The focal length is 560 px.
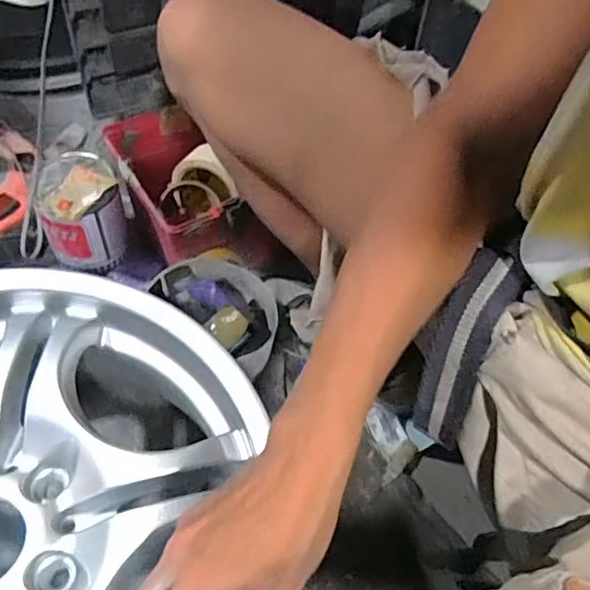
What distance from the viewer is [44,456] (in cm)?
45.5

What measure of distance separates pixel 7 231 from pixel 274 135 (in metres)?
0.417

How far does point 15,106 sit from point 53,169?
317 mm

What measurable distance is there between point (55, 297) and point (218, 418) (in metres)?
0.191

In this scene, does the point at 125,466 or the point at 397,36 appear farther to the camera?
the point at 397,36

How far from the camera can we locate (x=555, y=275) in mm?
344

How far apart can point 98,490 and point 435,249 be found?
1.031 ft

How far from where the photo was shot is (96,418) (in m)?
0.657

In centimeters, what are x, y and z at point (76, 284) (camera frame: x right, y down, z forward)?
(-20.2, -1.0, 52.4)

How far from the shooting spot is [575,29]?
9.87 inches

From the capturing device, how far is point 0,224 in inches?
27.89

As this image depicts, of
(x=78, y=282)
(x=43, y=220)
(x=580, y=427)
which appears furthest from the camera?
(x=43, y=220)

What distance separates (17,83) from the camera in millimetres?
917

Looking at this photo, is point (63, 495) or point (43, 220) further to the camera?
point (43, 220)

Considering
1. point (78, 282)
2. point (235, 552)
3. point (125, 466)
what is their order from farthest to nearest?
point (78, 282) → point (125, 466) → point (235, 552)

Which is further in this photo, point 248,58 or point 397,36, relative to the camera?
point 397,36

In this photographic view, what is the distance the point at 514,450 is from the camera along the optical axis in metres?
0.416

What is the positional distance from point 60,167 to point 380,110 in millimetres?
430

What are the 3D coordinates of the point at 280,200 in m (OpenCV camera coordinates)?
(-0.013, -0.088, 0.529)

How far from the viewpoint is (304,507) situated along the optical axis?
297mm

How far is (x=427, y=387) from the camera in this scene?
429 millimetres

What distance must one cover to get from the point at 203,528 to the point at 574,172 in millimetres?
273

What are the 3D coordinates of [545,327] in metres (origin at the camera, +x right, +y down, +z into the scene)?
(0.161, 0.021, 0.356)
